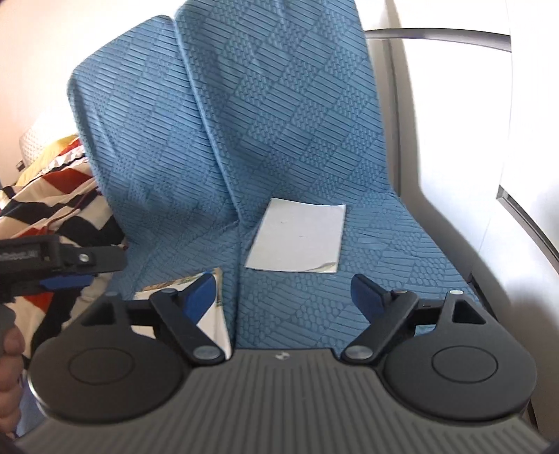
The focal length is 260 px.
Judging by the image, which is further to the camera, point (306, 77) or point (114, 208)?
point (114, 208)

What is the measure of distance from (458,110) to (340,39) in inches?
10.06

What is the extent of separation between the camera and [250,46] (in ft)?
1.339

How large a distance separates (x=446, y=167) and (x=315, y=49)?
1.154 feet

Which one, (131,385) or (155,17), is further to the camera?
(155,17)

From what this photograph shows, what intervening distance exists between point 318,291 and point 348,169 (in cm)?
28.1

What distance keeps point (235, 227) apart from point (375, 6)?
25.60 inches

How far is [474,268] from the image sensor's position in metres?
0.409

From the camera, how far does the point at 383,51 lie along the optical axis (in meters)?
0.500

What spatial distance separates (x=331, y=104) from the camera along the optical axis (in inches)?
18.64

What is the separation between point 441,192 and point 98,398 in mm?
610

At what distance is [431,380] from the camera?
0.042 m

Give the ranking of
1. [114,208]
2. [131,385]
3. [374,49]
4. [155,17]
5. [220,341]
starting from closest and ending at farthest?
[131,385]
[220,341]
[155,17]
[374,49]
[114,208]

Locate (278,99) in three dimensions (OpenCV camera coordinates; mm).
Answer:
(-10, -227, 465)

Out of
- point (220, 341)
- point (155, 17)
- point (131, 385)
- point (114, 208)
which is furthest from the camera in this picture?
point (114, 208)

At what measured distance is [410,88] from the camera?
0.478m

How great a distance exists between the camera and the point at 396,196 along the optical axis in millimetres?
552

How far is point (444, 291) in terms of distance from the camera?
1.081ft

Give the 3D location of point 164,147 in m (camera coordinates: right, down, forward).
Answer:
(-0.270, -0.158, 0.527)

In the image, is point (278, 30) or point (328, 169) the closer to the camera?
point (278, 30)

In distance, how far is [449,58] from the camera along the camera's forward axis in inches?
12.18

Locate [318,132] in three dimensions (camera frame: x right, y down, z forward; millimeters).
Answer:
(70, -172, 503)

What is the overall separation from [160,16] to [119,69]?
0.497ft
